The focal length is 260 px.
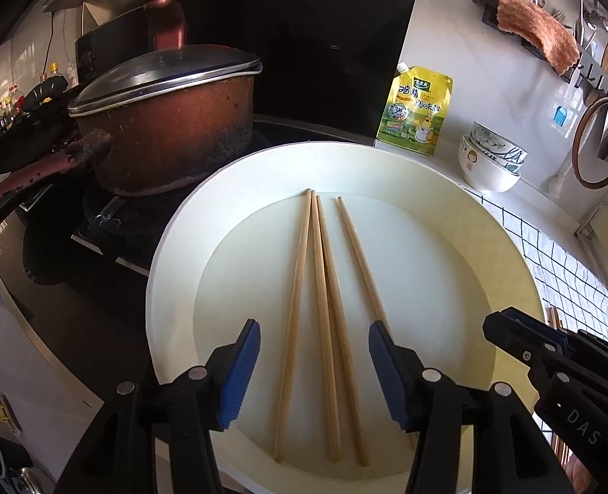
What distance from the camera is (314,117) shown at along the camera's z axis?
423 mm

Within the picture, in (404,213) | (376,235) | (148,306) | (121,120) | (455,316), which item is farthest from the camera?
(404,213)

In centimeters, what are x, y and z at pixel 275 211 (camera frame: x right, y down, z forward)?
(-2.7, -3.4, 23.8)

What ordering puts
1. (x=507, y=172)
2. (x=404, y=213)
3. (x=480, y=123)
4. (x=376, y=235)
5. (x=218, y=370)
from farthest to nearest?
(x=480, y=123), (x=507, y=172), (x=404, y=213), (x=376, y=235), (x=218, y=370)

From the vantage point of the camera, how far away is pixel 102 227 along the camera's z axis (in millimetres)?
172

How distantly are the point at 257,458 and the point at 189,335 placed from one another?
0.291 feet

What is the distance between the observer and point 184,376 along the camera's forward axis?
7.2 cm

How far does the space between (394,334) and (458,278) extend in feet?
0.32

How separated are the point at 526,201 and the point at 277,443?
68.1 cm

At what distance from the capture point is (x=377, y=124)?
0.40 metres

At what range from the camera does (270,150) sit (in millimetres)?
207

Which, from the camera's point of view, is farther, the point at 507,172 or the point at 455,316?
the point at 507,172

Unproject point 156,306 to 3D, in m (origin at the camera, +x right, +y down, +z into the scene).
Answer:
(-0.075, 0.029, 0.110)

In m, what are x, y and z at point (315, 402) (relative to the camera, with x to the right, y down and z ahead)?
(0.006, 0.094, 0.134)

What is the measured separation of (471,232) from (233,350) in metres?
0.24

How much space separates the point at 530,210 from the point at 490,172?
0.23 m

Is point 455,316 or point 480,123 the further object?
point 480,123

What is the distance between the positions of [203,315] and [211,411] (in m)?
0.11

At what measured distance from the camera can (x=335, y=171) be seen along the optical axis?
0.814 ft

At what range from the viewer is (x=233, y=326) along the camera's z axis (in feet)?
0.53

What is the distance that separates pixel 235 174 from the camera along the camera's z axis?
0.632 feet

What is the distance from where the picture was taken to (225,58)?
0.514 feet

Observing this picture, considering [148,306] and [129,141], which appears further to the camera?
[129,141]
